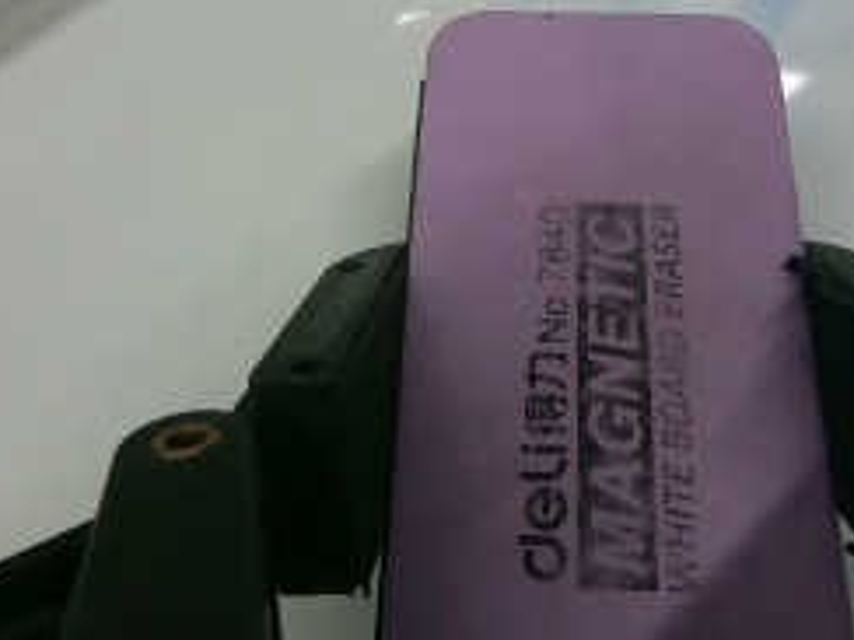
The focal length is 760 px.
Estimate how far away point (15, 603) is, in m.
0.061
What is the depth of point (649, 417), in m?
0.081
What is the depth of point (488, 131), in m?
0.094
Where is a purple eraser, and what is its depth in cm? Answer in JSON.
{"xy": [614, 561], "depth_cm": 7.5}
